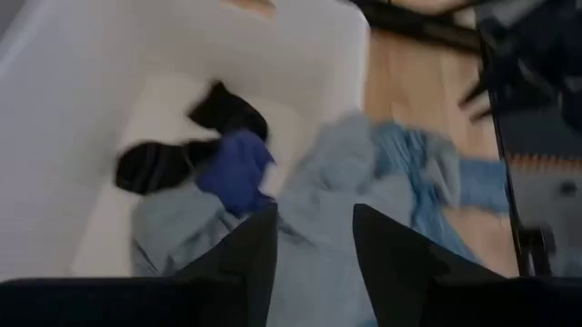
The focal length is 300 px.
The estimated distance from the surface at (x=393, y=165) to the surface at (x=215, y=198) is 0.24 meters.
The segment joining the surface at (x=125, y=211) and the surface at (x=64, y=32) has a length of 0.23 meters.
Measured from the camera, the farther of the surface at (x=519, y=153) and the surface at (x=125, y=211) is the surface at (x=519, y=153).
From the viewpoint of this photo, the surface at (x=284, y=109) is 0.51 meters away.
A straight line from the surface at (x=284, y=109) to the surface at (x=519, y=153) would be 0.51 meters long.
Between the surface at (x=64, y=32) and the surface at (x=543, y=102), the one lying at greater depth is the surface at (x=543, y=102).
